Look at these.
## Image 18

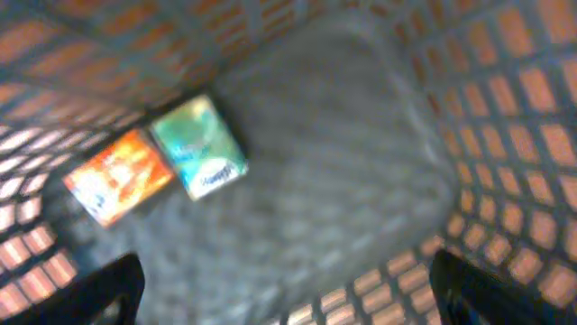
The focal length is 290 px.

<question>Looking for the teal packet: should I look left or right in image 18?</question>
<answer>left</answer>
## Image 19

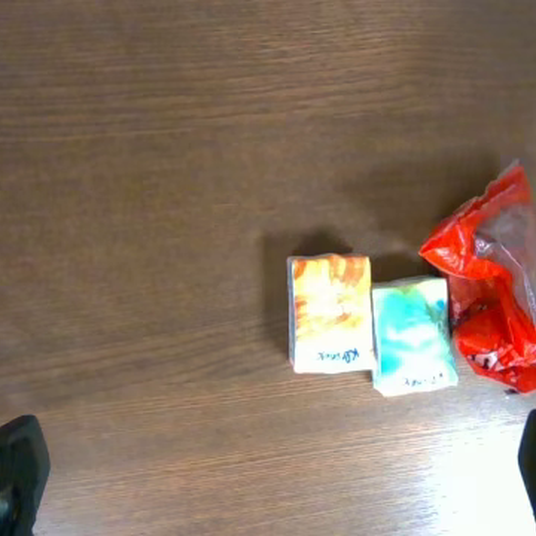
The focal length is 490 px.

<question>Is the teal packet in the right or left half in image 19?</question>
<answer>right</answer>
